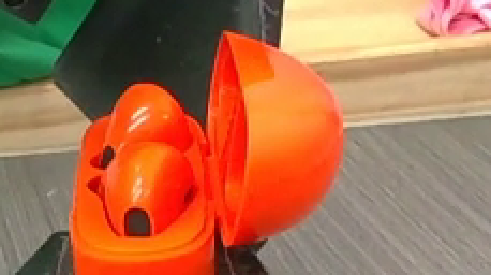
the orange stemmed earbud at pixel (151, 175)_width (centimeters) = 1.3
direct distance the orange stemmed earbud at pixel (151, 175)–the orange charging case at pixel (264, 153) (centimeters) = 1.7
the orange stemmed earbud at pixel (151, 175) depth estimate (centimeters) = 11.6
